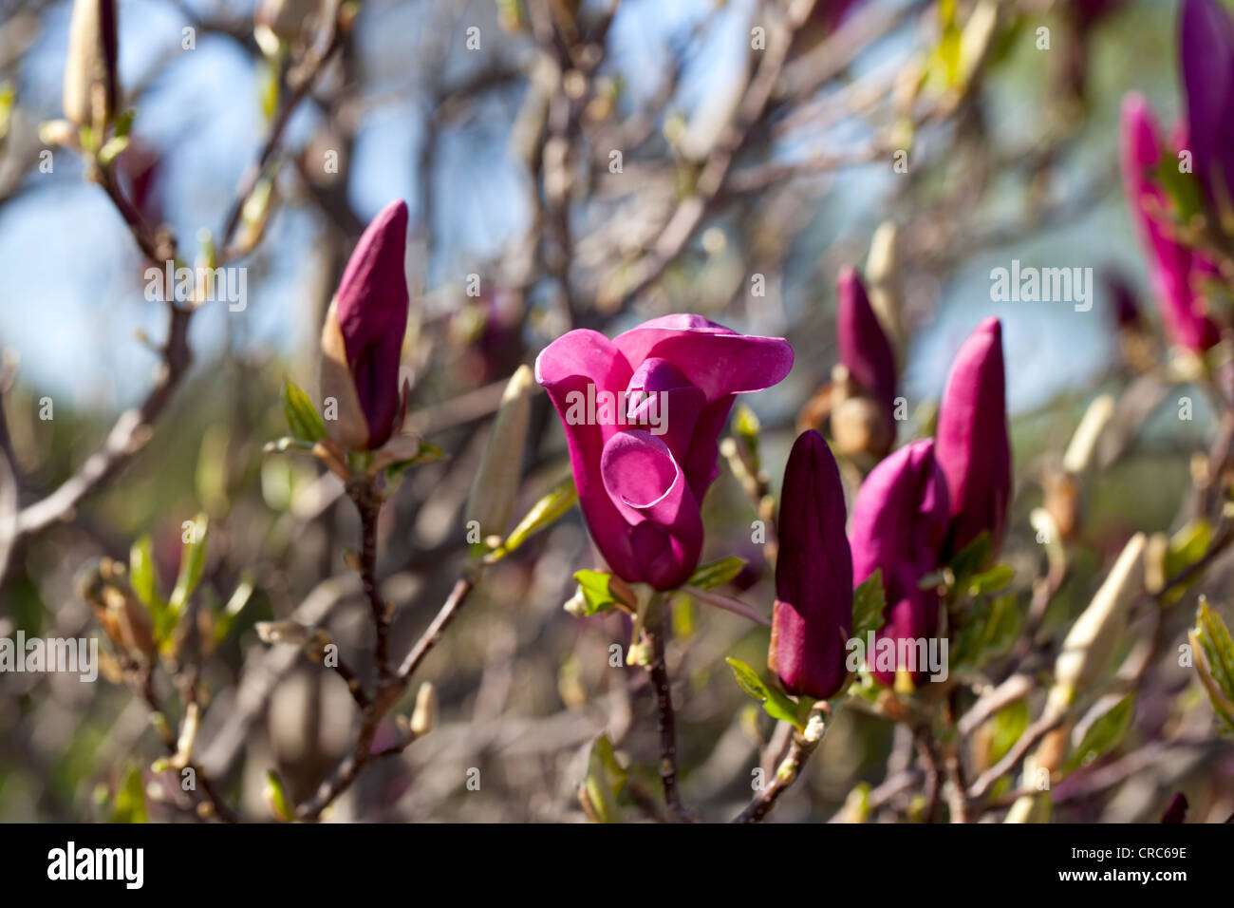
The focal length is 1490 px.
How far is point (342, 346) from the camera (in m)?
0.48
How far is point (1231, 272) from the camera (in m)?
0.61
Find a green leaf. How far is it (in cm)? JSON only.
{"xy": [148, 587], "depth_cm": 57.4}
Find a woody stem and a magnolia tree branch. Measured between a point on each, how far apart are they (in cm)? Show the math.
Woody stem: at (663, 714), depth ≈ 49.0 cm
Magnolia tree branch: at (383, 708), depth ≈ 51.7 cm
Gap across the image ≈ 9.7 cm
Depth gap = 51.7 - 49.0 = 2.7 cm
Total distance = sqrt(gap across the image^2 + depth gap^2) = sqrt(9.7^2 + 2.7^2) = 10.1 cm
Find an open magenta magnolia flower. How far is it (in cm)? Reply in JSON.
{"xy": [652, 431], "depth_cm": 44.0}
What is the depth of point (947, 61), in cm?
74.8
